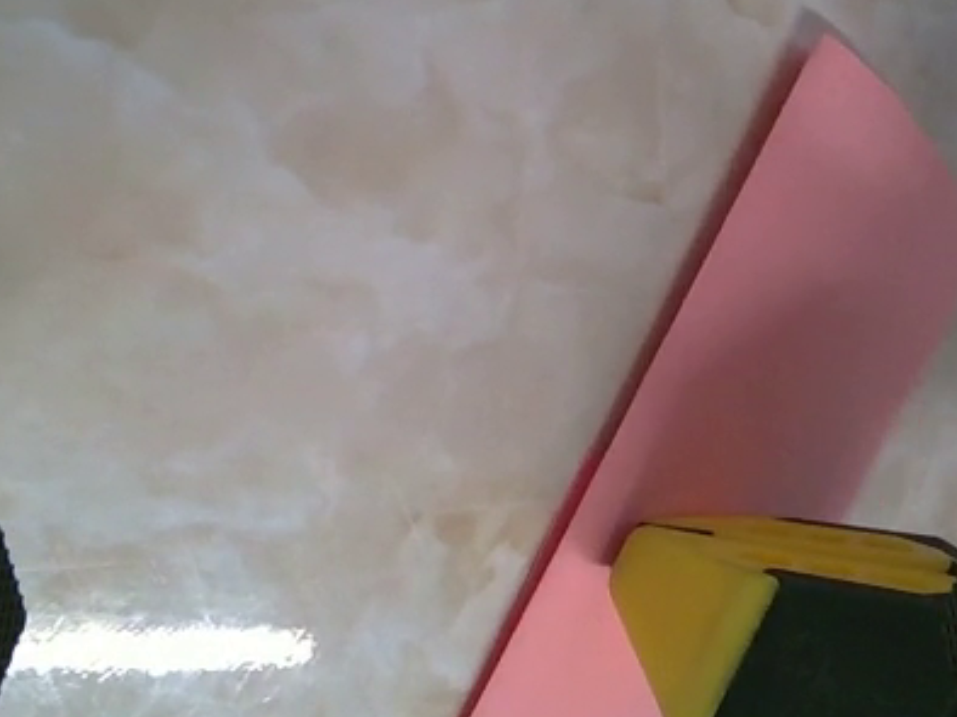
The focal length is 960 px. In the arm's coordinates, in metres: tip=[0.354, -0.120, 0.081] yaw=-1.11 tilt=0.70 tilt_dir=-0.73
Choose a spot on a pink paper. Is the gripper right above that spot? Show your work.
Pink paper: at (812, 319)
Spot straight below the gripper: (209, 379)
Error right in the picture ≈ 0.154 m
Error up in the picture ≈ -0.018 m (measured in the arm's xy plane; from this camera angle, the point appears above the landing spot)
Picture right, in the arm's axes = (cos(yaw), sin(yaw)) = (cos(-1.11), sin(-1.11)) = (0.445, -0.896)
Picture up, in the arm's axes = (-sin(yaw), cos(yaw)) = (0.896, 0.445)
Move = error right × picture right + error up × picture up = 0.154 × (0.445, -0.896) + (-0.018) × (0.896, 0.445) = (0.052, -0.146) m
New position = tip + move = (0.354, -0.120) + (0.052, -0.146) = (0.406, -0.266) m
Distance to move = √(0.052² + (-0.146)²) = 0.155 m
Lined up (within 0.02 m)? 0.155 ≥ 0.02, so no
